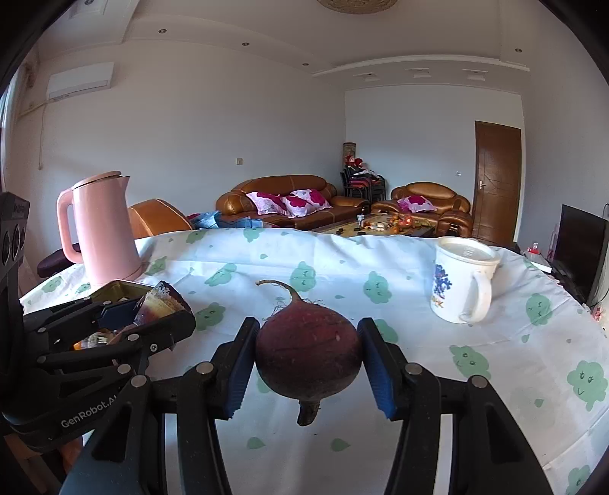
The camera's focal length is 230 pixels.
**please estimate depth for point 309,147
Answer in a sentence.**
The camera sees point 309,147 at a depth of 11.8 feet.

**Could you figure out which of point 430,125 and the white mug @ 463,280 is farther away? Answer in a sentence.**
Comparing the white mug @ 463,280 and point 430,125, the more distant object is point 430,125.

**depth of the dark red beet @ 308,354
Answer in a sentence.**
The dark red beet @ 308,354 is at a depth of 0.3 feet.

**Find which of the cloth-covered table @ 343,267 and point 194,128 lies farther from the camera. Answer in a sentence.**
Seen from the camera, of the cloth-covered table @ 343,267 and point 194,128 the further one is point 194,128.

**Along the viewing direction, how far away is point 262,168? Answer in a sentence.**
The photo places point 262,168 at a depth of 10.0 feet.

